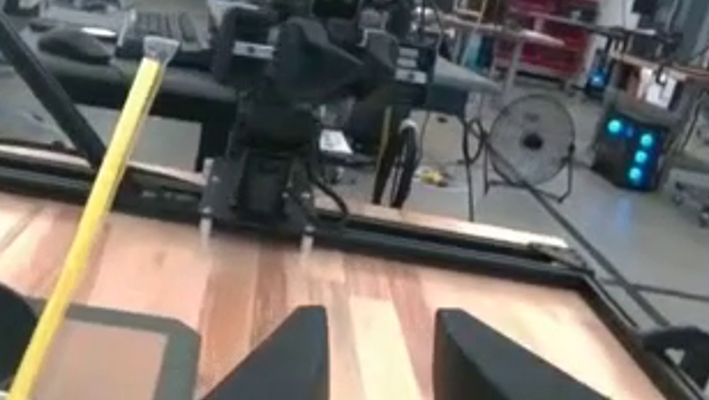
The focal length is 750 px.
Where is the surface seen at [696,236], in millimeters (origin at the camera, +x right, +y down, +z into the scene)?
(2126, 232, 4778)

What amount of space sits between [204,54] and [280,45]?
0.682 m

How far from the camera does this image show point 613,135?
539.5 centimetres

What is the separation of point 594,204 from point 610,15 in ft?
4.870

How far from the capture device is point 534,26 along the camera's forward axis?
546.7 cm

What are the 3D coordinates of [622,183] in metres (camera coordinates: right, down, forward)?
(1.893, -0.113, 5.420)

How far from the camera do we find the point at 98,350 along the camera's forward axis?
52.1 centimetres

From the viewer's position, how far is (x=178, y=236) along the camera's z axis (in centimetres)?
74.5

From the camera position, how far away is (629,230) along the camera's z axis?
4.625 m

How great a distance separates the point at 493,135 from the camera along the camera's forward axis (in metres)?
5.026

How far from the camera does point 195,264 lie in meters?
0.694

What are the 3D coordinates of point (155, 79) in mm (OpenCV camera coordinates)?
(-84, -50, 310)

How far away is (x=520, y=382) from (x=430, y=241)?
2.561ft

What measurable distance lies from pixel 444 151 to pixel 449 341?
4796mm

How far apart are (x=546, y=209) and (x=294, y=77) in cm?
416.6

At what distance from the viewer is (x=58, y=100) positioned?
2.415 ft

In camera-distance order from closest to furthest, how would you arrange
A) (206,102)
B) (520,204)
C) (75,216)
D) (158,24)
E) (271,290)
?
(271,290), (75,216), (206,102), (158,24), (520,204)

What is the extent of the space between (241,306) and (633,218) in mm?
4640

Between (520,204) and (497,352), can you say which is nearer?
(497,352)

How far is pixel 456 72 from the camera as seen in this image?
1.331m

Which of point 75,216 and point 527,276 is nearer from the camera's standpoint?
point 75,216

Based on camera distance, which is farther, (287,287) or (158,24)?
(158,24)

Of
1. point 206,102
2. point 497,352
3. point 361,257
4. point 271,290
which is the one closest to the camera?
point 497,352
